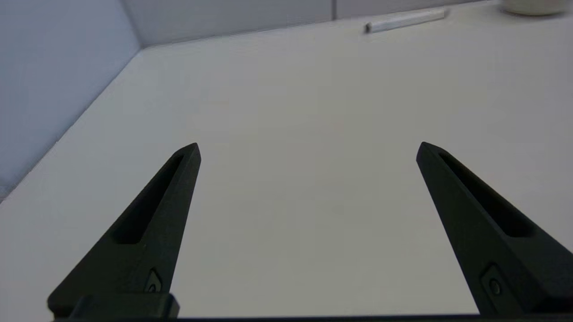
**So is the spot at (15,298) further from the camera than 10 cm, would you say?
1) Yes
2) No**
1

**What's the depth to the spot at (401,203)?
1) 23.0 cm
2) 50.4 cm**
1

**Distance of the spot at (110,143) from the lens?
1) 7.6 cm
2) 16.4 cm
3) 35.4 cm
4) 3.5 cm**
3

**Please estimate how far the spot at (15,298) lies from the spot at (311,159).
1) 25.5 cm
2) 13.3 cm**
1

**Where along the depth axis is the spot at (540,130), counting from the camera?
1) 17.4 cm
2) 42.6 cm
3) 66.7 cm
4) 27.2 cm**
4

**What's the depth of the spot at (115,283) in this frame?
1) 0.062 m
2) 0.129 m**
1

